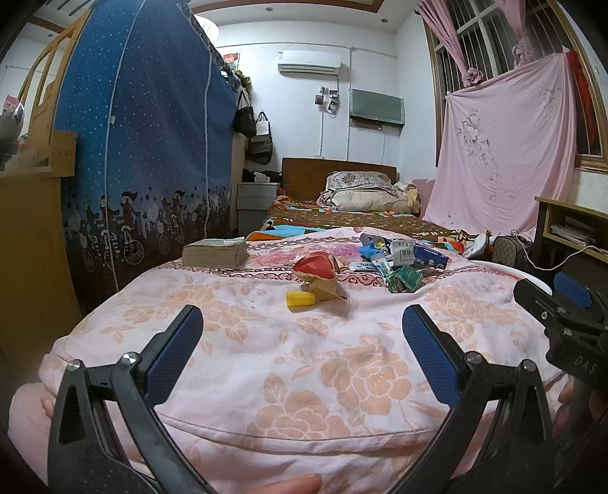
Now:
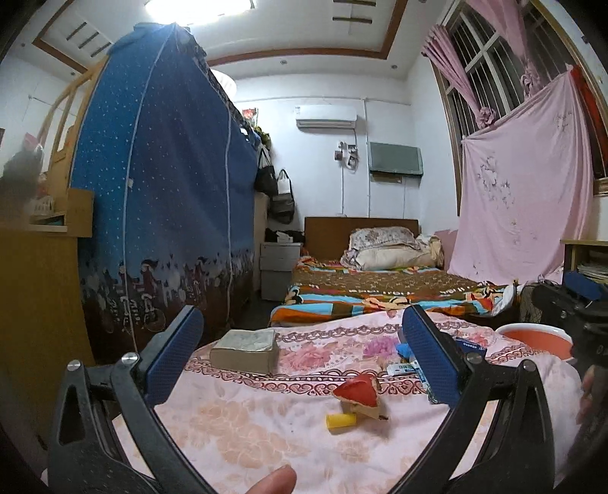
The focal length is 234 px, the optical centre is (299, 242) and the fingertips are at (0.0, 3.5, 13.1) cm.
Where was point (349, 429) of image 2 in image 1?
[308, 307]
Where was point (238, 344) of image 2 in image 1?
[208, 244]
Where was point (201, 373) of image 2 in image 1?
[173, 268]
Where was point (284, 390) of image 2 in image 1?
[249, 278]
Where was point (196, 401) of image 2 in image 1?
[166, 289]
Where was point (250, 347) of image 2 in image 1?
[219, 244]
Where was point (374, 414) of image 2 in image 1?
[331, 288]
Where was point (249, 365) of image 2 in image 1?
[218, 260]
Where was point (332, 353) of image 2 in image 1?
[298, 254]
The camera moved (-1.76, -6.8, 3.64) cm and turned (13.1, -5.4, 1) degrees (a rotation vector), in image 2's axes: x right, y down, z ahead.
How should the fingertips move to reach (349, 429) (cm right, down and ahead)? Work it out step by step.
Match in image 1: (308, 307)
Lens distortion: too large to triangulate
Depth: about 17.4 cm
Right of the camera: about 4.9 cm
Down from the camera: about 18.7 cm
Offset = (right, down, depth) - fingertips = (4.9, 18.7, 17.4) - (0.0, 3.5, 13.1) = (4.9, 15.2, 4.3) cm
Between the fingers? no
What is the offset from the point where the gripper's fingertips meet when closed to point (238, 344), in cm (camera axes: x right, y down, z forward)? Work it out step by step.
Match in image 1: (208, 244)
Lens distortion: too large to triangulate
Depth: about 31.8 cm
Right of the camera: about -9.2 cm
Down from the camera: about 15.4 cm
Offset = (right, down, depth) - fingertips = (-9.2, 15.4, 31.8) - (0.0, 3.5, 13.1) = (-9.2, 11.9, 18.7) cm
Between the fingers? no
